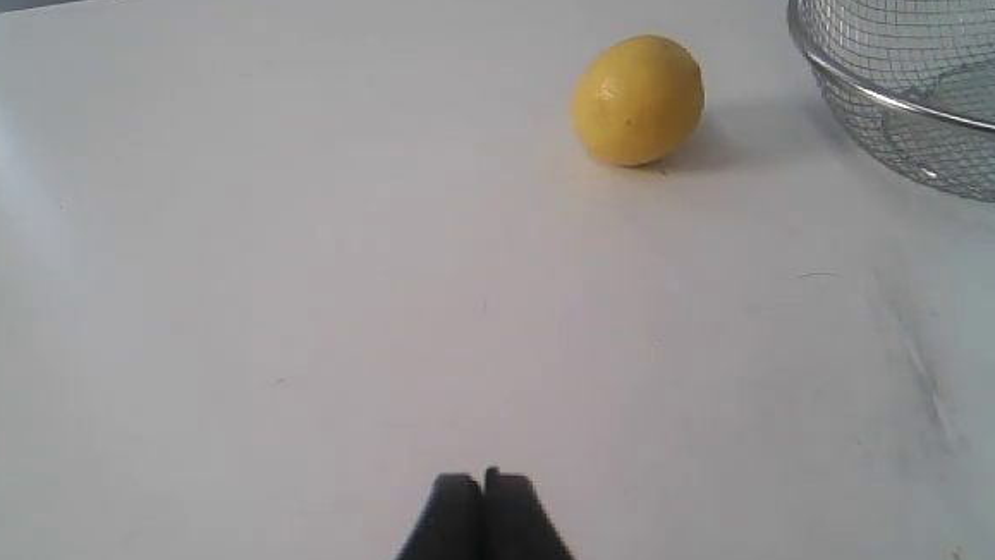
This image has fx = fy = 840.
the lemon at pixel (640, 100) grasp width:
0.061 metres
